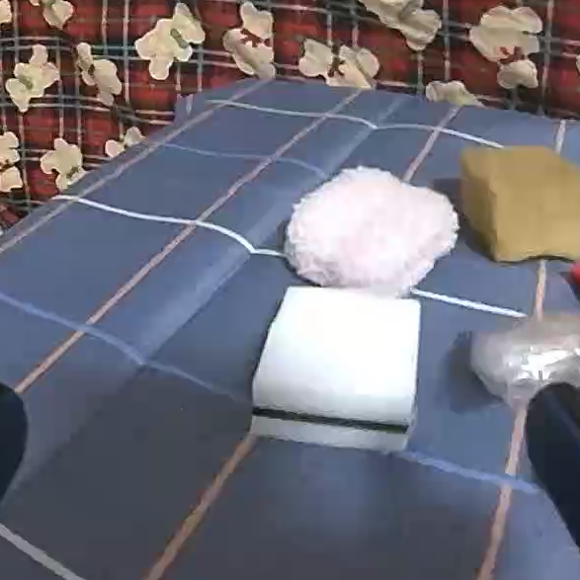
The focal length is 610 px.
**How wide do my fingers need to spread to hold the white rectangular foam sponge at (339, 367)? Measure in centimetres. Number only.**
5.4

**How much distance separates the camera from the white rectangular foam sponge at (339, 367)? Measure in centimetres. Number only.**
20.0

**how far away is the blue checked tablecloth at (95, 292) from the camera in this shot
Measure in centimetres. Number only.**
27.3

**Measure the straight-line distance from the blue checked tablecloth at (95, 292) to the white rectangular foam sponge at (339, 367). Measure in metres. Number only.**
0.130

